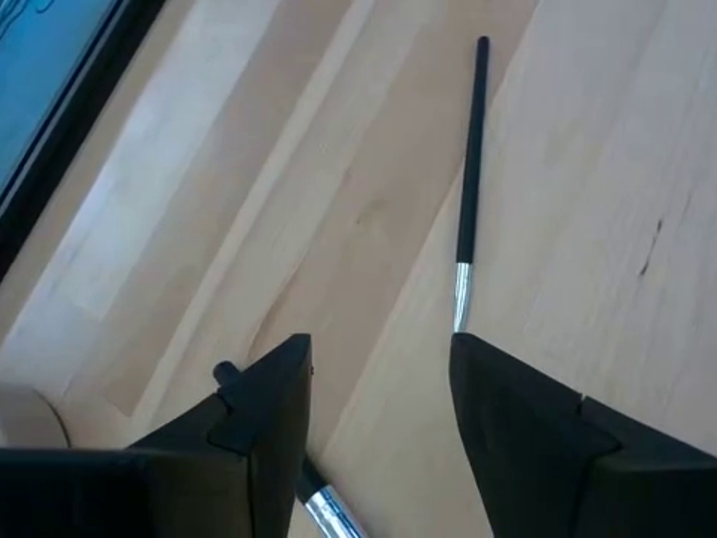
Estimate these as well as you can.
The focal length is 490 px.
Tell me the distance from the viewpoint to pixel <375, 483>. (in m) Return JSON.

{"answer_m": 0.178}

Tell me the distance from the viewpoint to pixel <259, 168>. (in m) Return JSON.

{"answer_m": 0.246}

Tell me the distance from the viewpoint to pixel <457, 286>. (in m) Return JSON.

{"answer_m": 0.189}

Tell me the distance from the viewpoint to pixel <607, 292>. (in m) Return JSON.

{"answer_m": 0.174}

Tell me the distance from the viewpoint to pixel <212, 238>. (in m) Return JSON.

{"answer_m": 0.241}

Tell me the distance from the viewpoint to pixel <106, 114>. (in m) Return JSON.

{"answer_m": 0.305}

